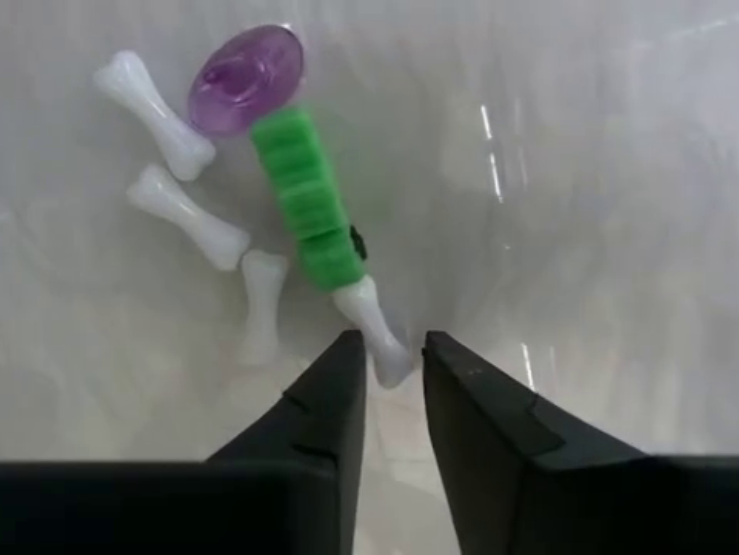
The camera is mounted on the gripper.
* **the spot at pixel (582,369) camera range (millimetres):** 112
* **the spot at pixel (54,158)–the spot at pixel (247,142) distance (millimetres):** 39
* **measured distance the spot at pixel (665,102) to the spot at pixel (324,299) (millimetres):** 77
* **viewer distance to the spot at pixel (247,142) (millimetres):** 96
